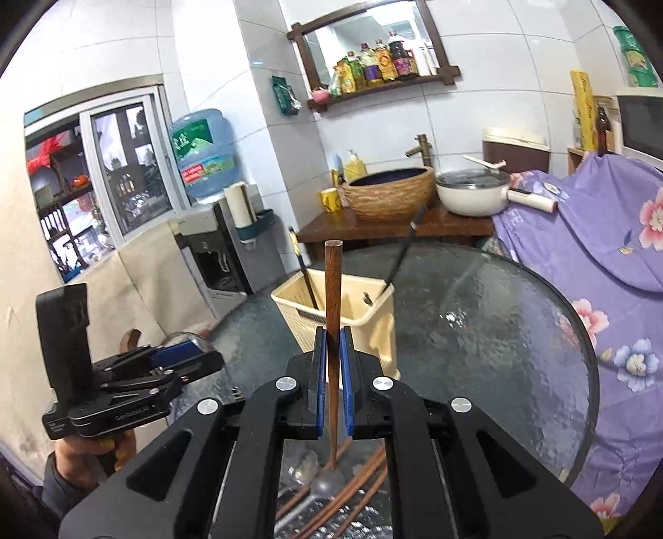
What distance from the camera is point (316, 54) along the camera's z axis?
1011 millimetres

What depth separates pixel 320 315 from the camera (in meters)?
0.267

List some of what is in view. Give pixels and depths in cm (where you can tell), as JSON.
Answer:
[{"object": "holder", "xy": [352, 315]}, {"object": "brown wooden chopstick", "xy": [332, 282], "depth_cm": 11.2}, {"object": "round glass table", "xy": [497, 332]}]

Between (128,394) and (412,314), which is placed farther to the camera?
(412,314)

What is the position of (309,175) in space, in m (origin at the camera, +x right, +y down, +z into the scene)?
(-0.105, -0.453, 1.198)

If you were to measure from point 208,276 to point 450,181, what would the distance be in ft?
3.793

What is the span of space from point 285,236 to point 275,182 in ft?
0.870

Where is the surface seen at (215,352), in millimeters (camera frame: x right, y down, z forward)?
(-91, 67, 179)

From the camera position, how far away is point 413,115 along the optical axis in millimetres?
1008

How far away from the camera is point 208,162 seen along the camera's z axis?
0.907 m

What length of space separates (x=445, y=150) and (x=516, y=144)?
1.291 feet

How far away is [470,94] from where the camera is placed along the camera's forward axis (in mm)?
824

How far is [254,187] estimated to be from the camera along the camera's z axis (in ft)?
3.614

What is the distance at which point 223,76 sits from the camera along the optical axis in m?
0.861

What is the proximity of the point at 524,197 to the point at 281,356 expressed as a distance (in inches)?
30.78

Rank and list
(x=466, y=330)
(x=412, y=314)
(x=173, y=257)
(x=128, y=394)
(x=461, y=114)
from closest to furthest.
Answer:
(x=128, y=394) → (x=466, y=330) → (x=412, y=314) → (x=461, y=114) → (x=173, y=257)

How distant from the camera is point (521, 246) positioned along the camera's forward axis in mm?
615

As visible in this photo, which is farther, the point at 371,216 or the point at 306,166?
the point at 306,166
